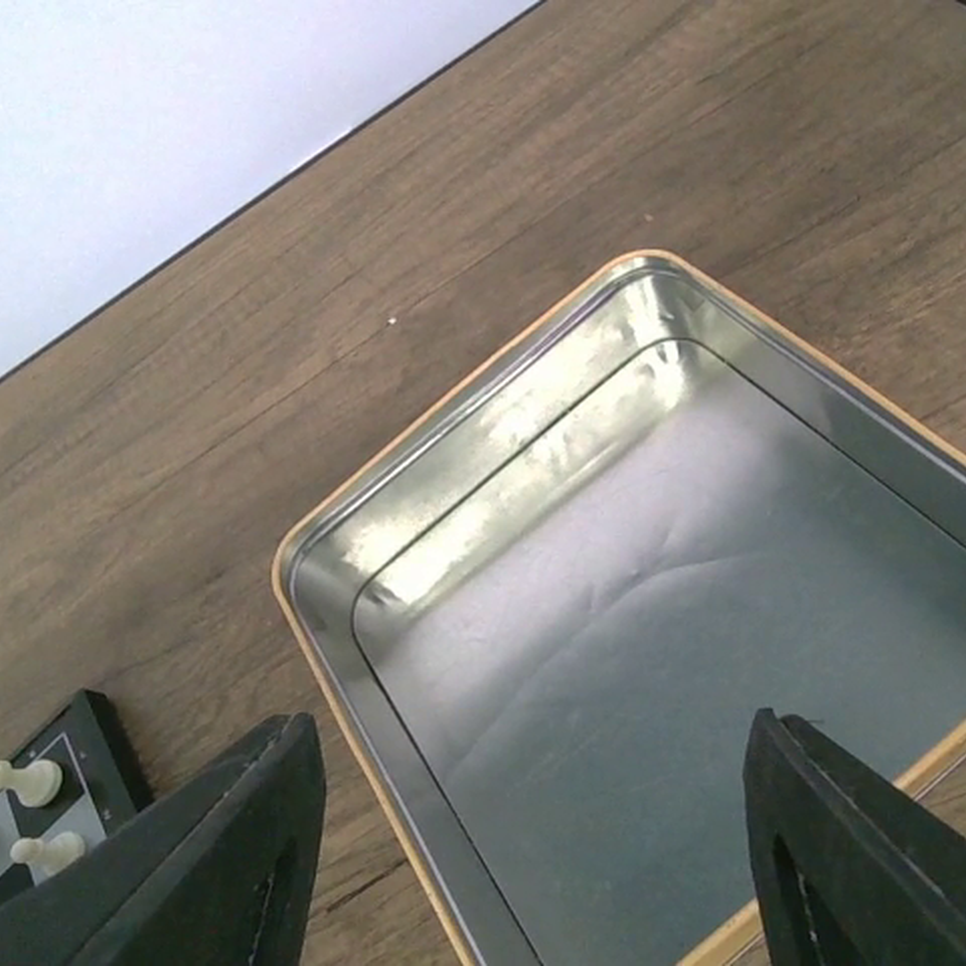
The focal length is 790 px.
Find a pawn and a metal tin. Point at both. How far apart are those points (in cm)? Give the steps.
Pawn: pixel (33, 783), depth ~ 30.9 cm
Metal tin: pixel (659, 528), depth ~ 28.9 cm
Difference in the image plane ~ 26.5 cm
Depth difference = 30.9 - 28.9 = 2.0 cm
Distance = sqrt(difference in the image plane**2 + depth difference**2) = sqrt(26.5**2 + 2.0**2) = 26.6 cm
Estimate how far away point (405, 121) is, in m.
0.48
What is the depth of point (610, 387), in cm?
31.4
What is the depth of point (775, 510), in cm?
27.5
